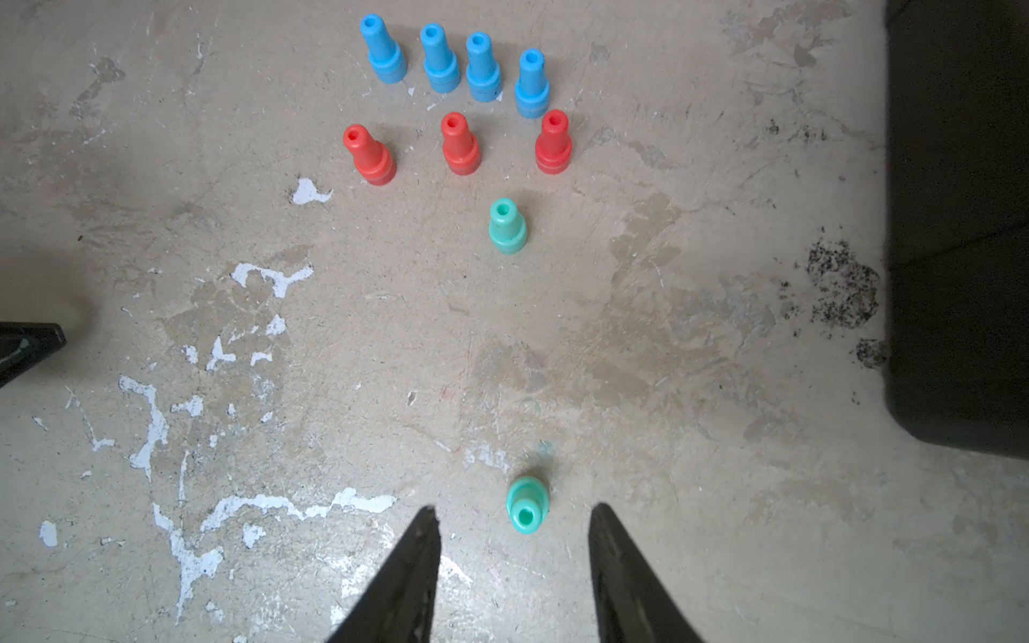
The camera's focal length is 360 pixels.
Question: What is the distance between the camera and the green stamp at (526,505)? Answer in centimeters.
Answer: Around 19.5 cm.

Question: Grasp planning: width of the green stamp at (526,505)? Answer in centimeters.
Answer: Somewhere near 2.4 cm.

